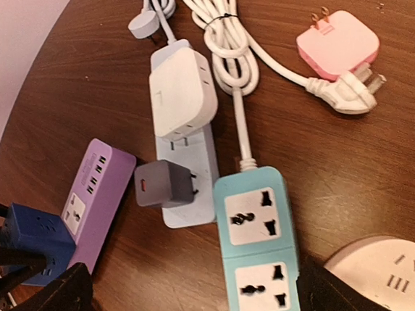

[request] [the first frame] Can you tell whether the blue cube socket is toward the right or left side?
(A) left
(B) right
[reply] (A) left
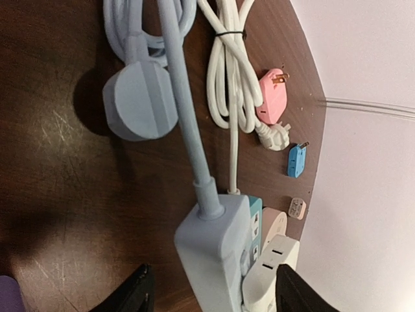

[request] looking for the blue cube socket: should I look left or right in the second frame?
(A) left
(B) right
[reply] (B) right
